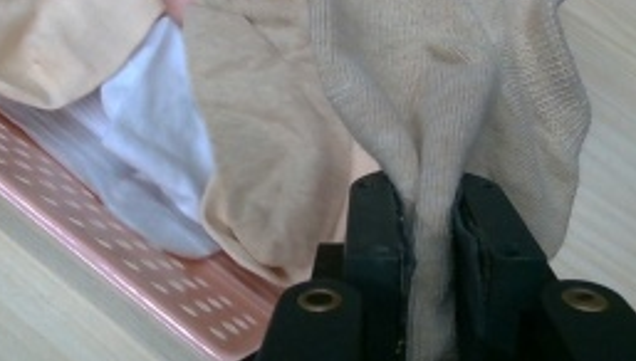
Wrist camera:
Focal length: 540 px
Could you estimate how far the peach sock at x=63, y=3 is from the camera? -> 30.6 cm
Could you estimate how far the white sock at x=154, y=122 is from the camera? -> 28.1 cm
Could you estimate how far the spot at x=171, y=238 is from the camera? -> 28.6 cm
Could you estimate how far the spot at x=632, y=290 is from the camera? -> 27.3 cm
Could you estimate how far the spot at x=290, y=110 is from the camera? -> 28.1 cm
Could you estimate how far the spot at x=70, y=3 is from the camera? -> 30.6 cm
